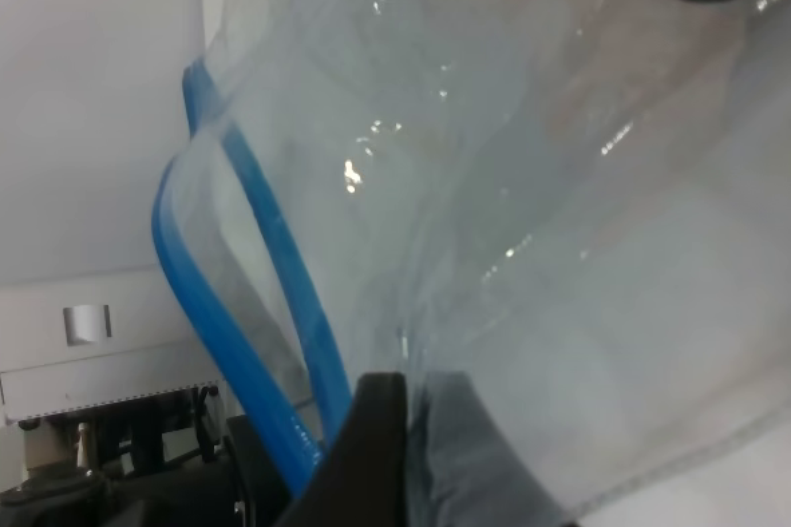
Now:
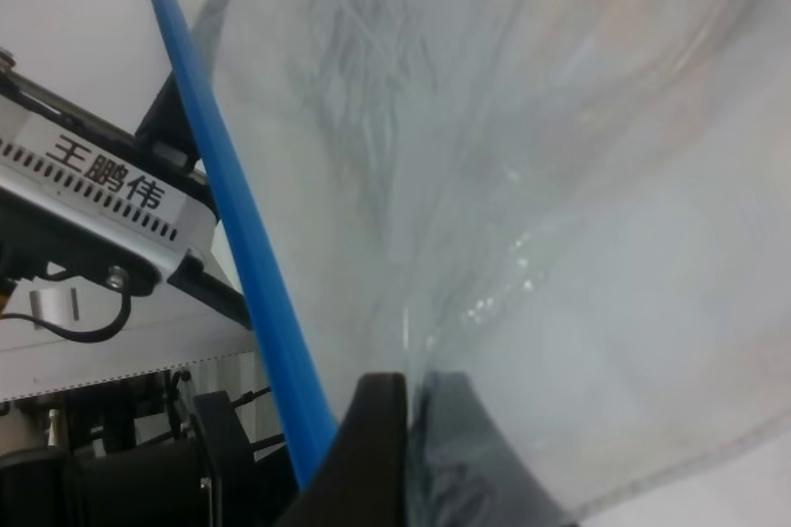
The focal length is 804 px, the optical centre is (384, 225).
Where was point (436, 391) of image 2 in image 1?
on the gripper
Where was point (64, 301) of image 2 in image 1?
[97, 317]
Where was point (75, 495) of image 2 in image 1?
[109, 518]
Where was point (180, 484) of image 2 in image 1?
[212, 508]
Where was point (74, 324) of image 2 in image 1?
[106, 341]
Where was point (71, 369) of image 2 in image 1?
[102, 386]
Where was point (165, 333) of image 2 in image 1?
[195, 350]
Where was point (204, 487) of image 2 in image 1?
[238, 511]
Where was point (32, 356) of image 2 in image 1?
[64, 372]
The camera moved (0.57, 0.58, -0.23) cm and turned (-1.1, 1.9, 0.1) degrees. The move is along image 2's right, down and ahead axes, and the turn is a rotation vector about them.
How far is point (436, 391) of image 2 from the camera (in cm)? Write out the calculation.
Match in image 1: it moves with the camera, so can't triangulate
Estimated depth ~ 10.8 cm
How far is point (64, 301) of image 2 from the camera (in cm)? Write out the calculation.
Match in image 1: (97, 317)
Lens distortion: small
Corrected for the turn = (97, 317) rotated by (1.1, -1.9, -0.1) degrees = (67, 303)
Shift in x = 67 - 64 = 3 px, too small to triangulate
Estimated depth ~ 161.7 cm
